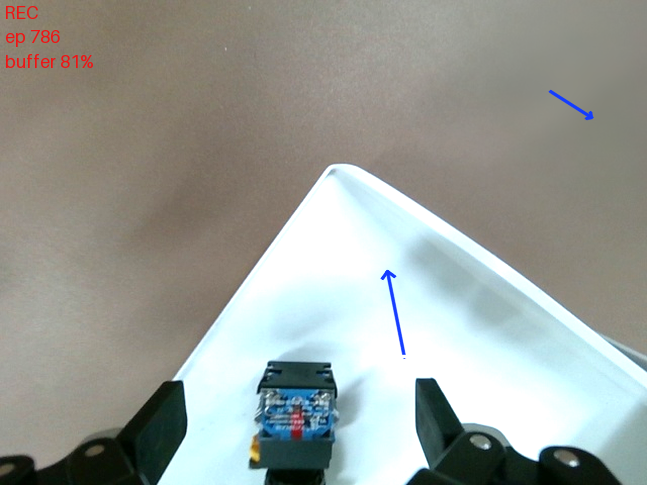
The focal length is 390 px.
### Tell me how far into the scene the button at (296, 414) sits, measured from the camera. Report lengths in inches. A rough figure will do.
Approx. 7 inches.

